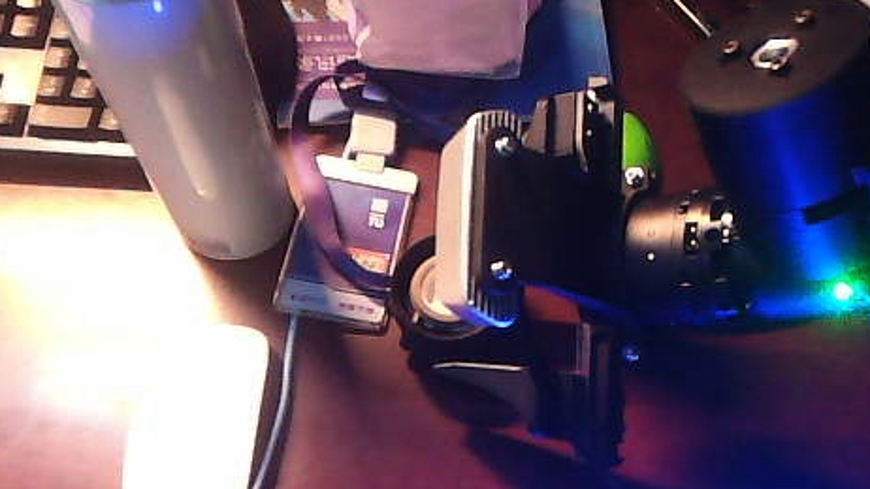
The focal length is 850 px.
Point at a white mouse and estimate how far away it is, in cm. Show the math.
Position in the image: (191, 439)
Endpoints: (131, 422), (254, 441)
Size in the image = √((254 − 131)² + (441 − 422)²) = 124 px
Actual size ≈ 6.0 cm
Depth = focal length × actual size ÷ size in the image = 850 × 6.0 ÷ 124 = 41.1 cm
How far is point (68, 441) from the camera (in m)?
0.422
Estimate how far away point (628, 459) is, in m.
0.439
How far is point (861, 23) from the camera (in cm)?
26.1
